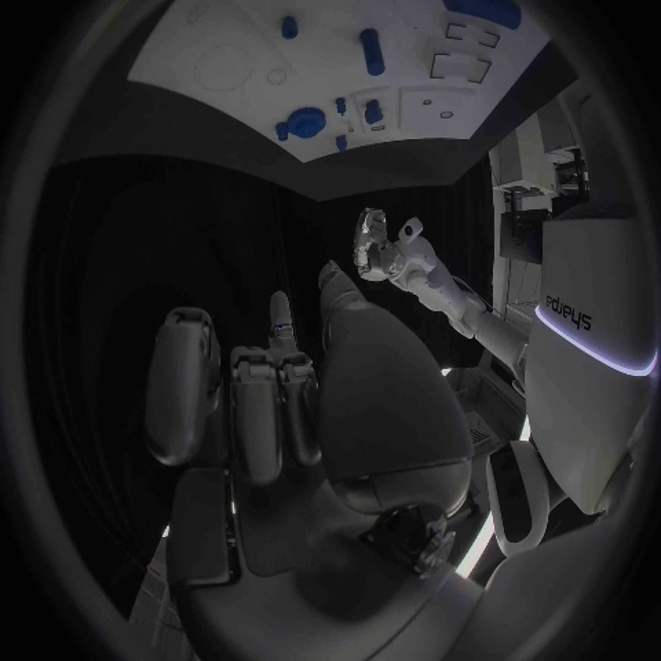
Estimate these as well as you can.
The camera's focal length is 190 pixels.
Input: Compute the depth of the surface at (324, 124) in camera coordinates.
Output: Roughly 23.0 centimeters
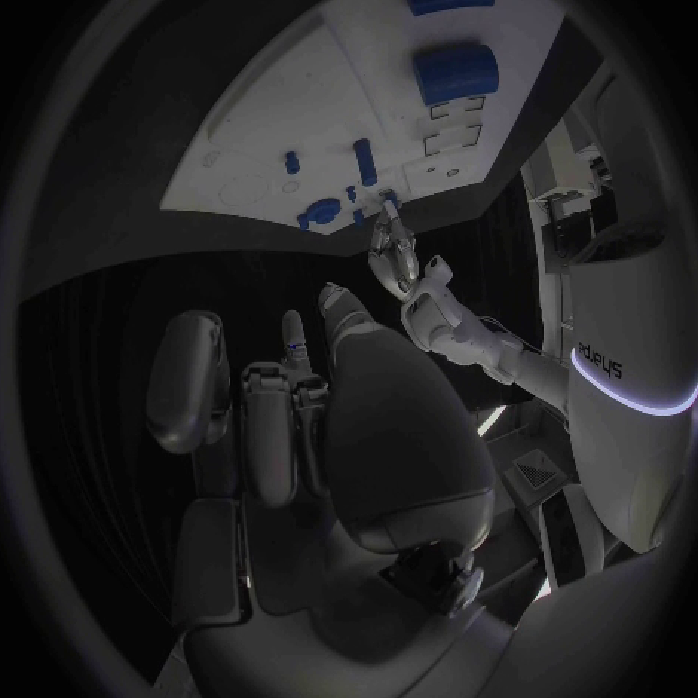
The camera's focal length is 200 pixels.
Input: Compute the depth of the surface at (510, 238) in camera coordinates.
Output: Roughly 104.9 centimeters
